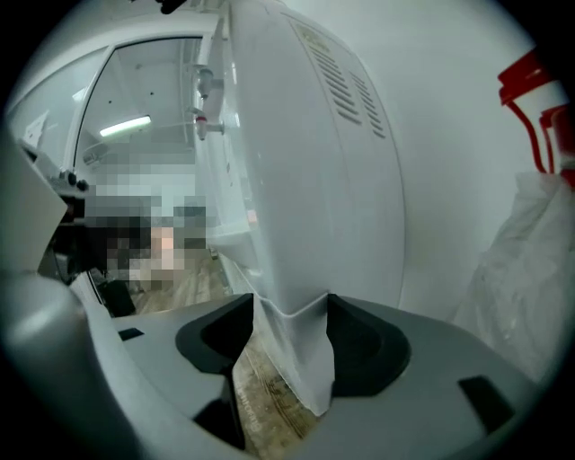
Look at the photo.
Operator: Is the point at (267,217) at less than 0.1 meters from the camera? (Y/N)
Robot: Y
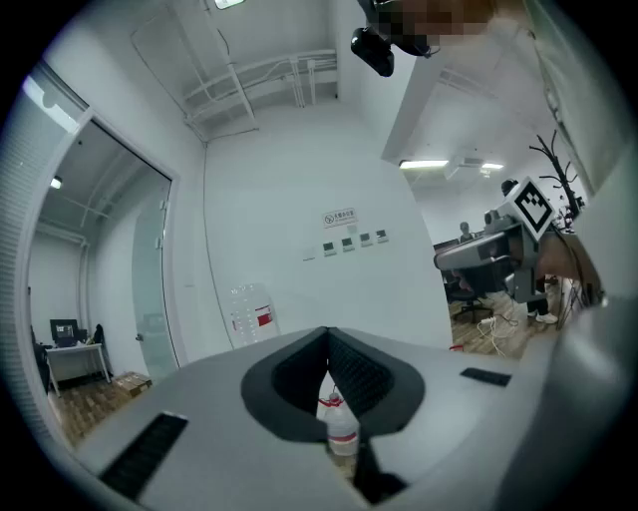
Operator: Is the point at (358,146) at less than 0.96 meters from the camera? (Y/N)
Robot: N
